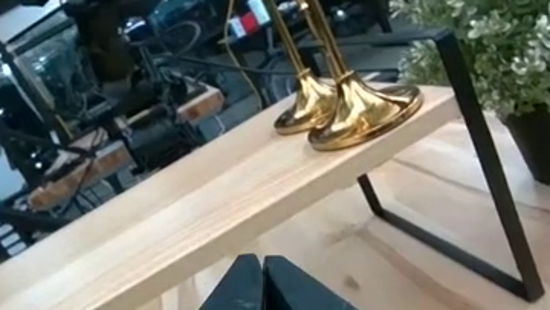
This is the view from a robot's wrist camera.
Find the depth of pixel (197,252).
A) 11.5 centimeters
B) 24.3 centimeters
B
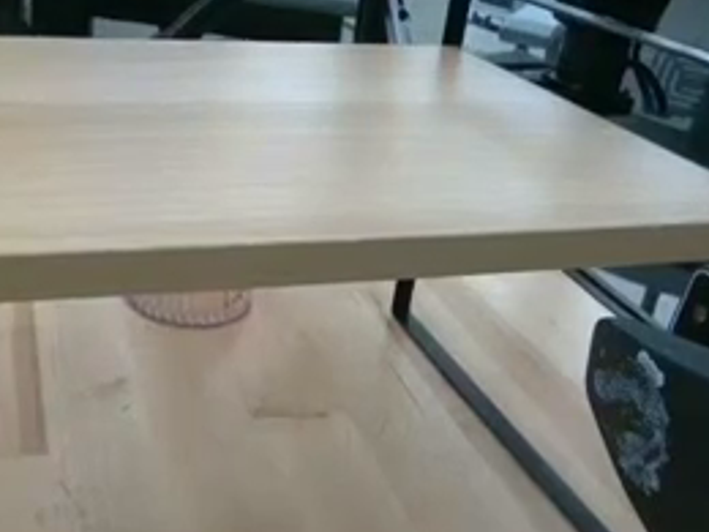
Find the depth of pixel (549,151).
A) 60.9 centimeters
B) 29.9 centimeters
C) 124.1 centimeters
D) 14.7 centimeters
B
